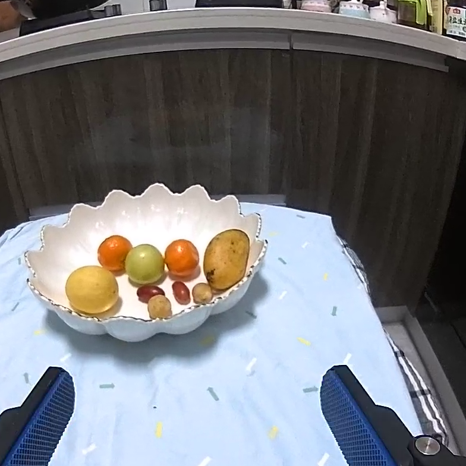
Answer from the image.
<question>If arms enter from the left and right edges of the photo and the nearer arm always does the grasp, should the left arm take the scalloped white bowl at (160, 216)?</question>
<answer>Yes</answer>
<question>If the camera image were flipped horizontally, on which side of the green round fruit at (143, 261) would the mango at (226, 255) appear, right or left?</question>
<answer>Left</answer>
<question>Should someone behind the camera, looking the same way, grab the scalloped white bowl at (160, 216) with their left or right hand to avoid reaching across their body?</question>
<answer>Left</answer>
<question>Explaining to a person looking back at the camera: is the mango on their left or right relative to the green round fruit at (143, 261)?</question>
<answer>Left</answer>
